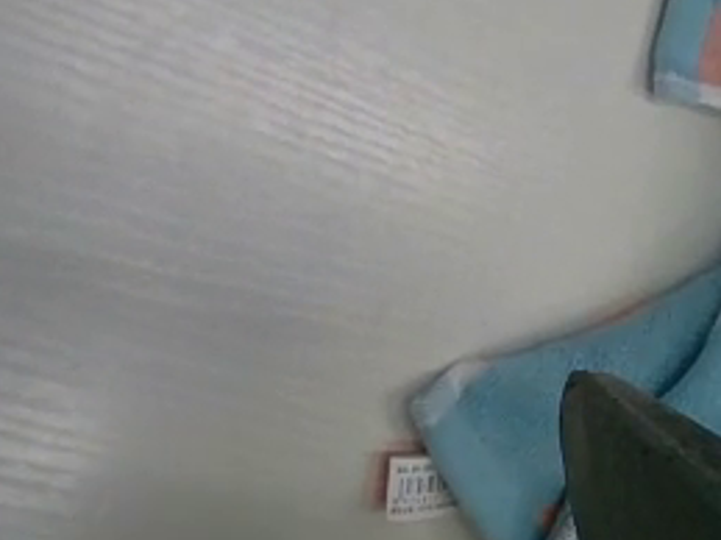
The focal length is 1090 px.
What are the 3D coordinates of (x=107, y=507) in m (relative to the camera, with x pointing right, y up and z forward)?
(-0.052, -0.049, 0.221)

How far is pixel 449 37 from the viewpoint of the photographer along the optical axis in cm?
24.3

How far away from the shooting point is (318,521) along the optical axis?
0.818ft

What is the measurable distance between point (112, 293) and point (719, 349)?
0.550 ft

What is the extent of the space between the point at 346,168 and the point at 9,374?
8.2cm

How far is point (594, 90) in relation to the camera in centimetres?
26.9

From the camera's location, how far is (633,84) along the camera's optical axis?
0.275 metres

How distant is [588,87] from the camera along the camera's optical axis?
0.267 metres

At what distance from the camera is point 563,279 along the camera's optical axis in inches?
10.83

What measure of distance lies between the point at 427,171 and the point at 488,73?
27 millimetres

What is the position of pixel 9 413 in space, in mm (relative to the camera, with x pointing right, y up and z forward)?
(-68, -28, 206)

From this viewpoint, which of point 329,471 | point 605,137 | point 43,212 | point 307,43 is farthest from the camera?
point 605,137

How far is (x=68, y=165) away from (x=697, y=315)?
17.4cm

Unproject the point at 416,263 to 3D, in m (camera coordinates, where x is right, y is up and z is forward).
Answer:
(0.012, 0.002, 0.250)

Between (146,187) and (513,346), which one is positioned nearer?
(146,187)

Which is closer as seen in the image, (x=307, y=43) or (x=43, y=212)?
(x=43, y=212)

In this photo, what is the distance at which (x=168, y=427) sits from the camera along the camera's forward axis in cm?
22.5

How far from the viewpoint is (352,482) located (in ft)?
0.829

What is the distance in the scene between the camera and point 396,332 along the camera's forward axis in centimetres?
25.1

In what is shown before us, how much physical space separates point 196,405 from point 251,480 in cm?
2.3

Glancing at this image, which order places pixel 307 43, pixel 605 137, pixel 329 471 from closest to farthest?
pixel 307 43 < pixel 329 471 < pixel 605 137

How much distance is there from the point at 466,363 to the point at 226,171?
8.0 cm
